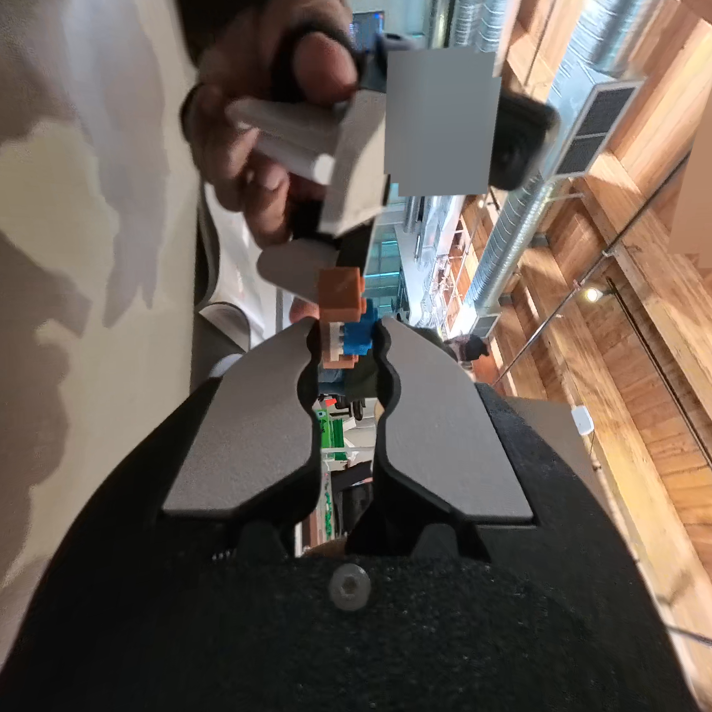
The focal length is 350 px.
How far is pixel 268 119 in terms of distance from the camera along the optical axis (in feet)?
0.374

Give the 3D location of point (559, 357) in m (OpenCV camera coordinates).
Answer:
(2.098, 0.007, 3.678)

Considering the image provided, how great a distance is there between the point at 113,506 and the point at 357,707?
51mm

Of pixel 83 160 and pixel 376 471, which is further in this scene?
pixel 83 160

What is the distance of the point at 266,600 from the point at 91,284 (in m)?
0.171

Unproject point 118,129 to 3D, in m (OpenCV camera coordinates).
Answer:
(-0.133, -0.127, 0.188)

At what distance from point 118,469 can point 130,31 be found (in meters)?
0.279

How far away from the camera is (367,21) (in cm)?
477.2

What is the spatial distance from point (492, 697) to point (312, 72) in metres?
0.175

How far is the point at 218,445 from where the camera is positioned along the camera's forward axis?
0.075 m

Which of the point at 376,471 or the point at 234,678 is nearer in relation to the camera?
the point at 234,678

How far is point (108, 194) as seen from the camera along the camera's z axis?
175 mm

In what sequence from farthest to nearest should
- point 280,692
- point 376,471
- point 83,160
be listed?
point 83,160, point 376,471, point 280,692

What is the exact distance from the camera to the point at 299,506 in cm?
7.4

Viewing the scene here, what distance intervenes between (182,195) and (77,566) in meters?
0.273

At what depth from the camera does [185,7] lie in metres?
0.172

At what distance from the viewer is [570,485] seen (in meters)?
0.072

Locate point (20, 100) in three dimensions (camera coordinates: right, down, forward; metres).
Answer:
(-0.130, -0.099, 0.129)

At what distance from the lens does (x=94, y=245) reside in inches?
6.43

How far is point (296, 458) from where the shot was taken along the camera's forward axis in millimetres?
74

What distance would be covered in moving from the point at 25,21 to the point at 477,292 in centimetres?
471.4

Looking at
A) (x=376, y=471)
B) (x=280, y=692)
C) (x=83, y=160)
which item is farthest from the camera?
(x=83, y=160)
